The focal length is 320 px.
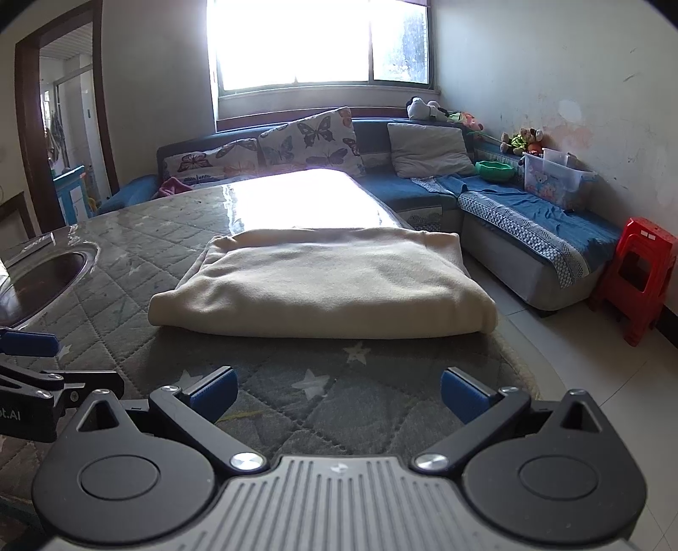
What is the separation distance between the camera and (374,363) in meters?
0.213

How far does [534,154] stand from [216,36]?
2.733 metres

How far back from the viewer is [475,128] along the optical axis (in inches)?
82.72

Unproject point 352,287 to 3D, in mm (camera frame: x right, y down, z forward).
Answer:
(11, -6, 250)

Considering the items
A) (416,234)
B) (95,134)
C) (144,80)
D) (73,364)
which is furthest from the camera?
(95,134)

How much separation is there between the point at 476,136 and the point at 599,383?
1.978 m

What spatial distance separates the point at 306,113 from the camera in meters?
2.257

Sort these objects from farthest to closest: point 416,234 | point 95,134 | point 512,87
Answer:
point 95,134
point 512,87
point 416,234

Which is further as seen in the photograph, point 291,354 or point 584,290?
point 584,290

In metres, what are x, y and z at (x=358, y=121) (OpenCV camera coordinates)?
(0.132, -1.182, 1.928)

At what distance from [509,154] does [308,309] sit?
2.236 metres

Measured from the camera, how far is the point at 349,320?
0.744 feet

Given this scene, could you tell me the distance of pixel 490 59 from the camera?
1.790 m

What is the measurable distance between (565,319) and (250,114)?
8.887 feet

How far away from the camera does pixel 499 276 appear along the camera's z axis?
1.451m

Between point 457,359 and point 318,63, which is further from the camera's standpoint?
point 318,63

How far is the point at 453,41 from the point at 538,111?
1.246 m

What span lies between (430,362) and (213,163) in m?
1.894

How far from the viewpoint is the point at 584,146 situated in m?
1.320

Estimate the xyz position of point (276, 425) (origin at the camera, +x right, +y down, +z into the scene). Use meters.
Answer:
(-0.037, 0.078, 0.173)

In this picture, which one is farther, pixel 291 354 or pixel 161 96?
pixel 161 96

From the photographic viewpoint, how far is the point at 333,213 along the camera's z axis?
1.495 ft

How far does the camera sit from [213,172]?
5.566 ft
